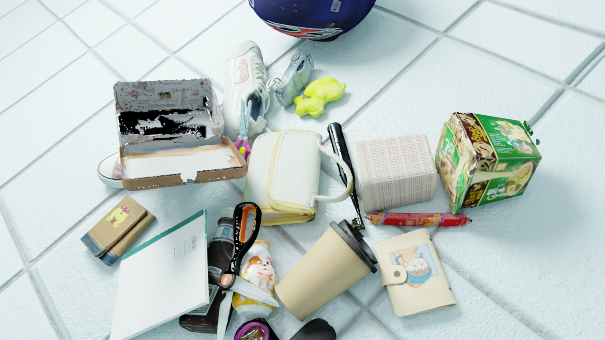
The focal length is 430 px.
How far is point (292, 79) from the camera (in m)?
0.84
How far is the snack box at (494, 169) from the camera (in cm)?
62.2
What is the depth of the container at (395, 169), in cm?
66.3
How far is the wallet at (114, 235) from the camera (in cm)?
77.6
